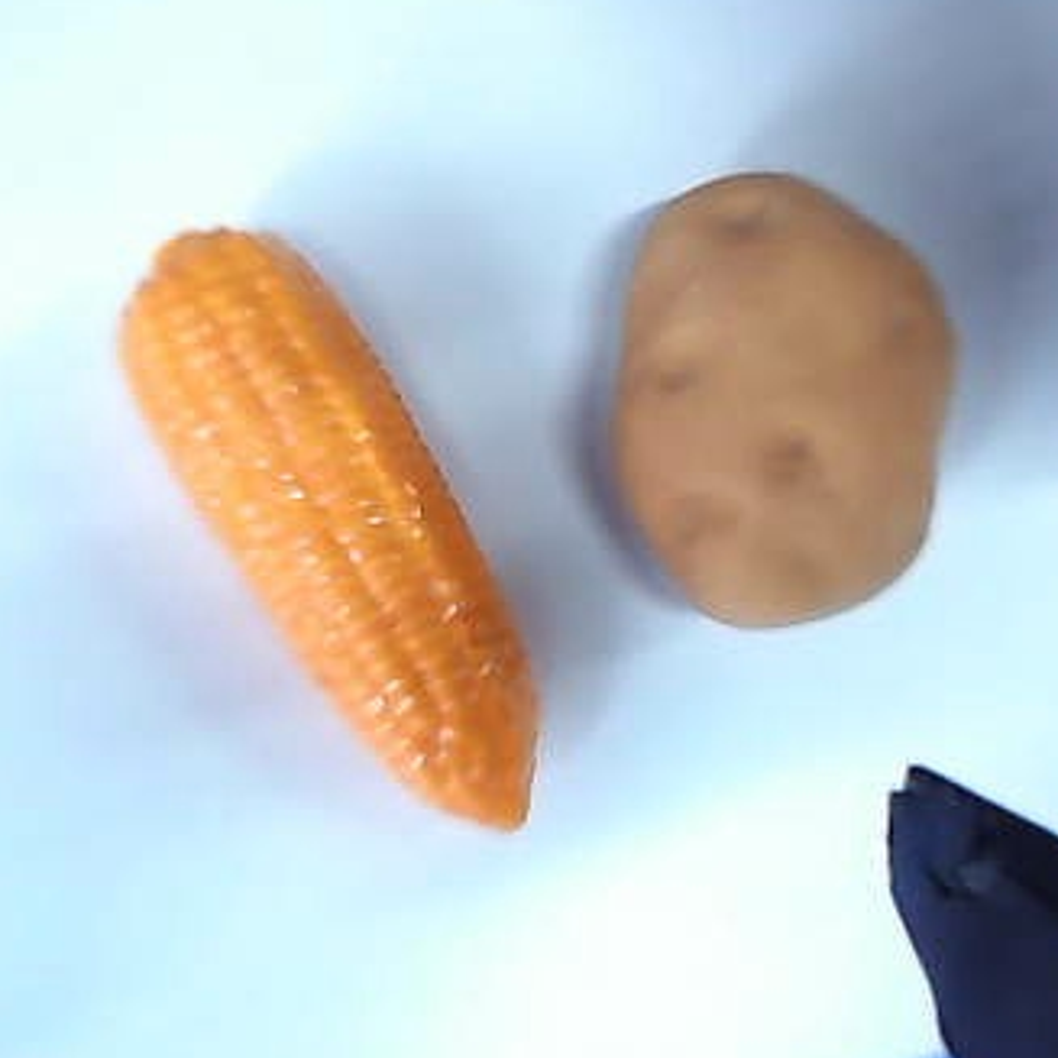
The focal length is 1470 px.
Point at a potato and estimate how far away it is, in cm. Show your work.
Pixel: (787, 347)
Endpoints: (762, 625), (804, 183)
Apparent size = sqrt((804 - 762)**2 + (625 - 183)**2) = 444 px
Real size ~ 8.8 cm
Depth = focal length * real size / apparent size = 1470 * 8.8 / 444 = 29.1 cm
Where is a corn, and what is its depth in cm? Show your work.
Pixel: (279, 418)
Endpoints: (167, 247), (526, 805)
Apparent size = sqrt((526 - 167)**2 + (805 - 247)**2) = 664 px
Real size ~ 13.2 cm
Depth = focal length * real size / apparent size = 1470 * 13.2 / 664 = 29.2 cm
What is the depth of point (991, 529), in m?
0.321
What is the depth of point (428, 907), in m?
0.321
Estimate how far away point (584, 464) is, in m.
0.332
